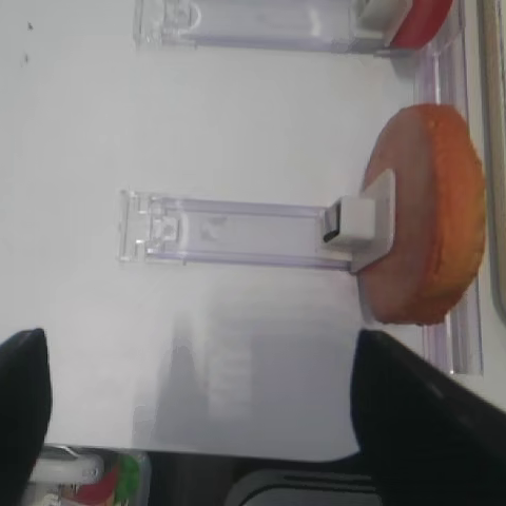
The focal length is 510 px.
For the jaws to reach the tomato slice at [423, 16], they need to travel 0.12 m to the right, 0.07 m up and 0.18 m forward.
